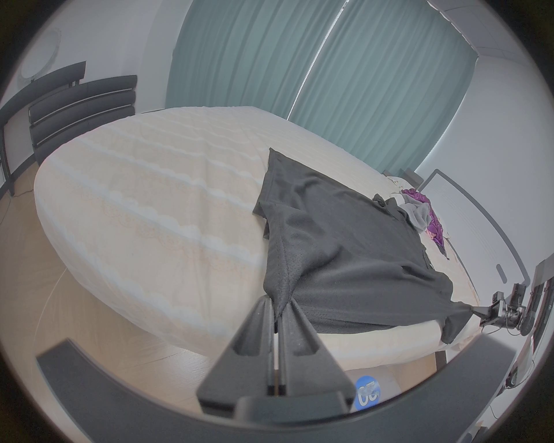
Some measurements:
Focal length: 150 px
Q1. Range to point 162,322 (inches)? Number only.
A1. 3.6

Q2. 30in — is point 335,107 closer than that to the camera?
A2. No.

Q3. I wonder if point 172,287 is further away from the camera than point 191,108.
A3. No.

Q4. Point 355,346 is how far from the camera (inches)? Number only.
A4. 4.8

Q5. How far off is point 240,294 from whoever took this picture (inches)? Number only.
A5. 5.0

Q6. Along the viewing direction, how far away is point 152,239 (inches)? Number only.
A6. 4.8

